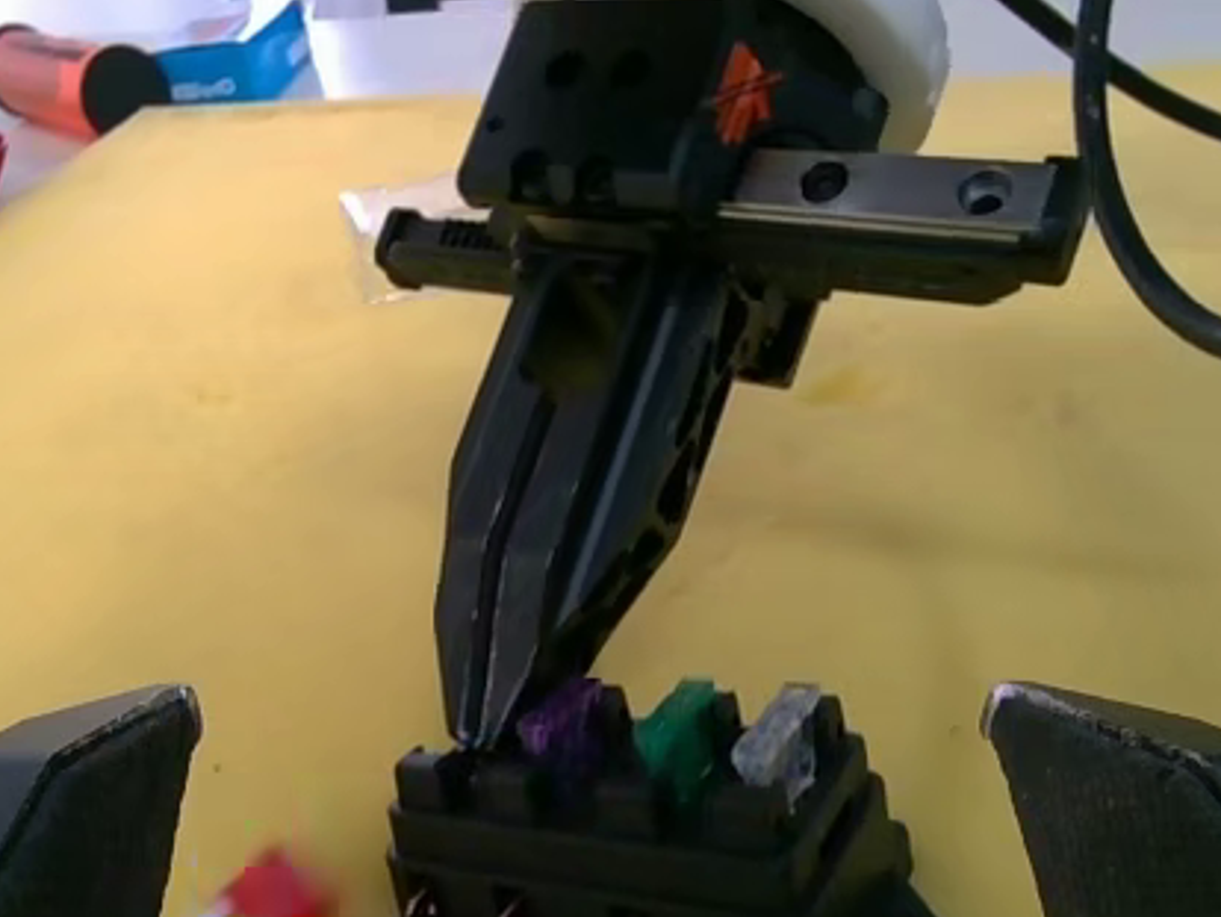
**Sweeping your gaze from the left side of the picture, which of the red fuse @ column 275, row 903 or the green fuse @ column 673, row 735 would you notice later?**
the green fuse

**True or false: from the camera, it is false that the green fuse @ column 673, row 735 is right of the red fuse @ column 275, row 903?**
false

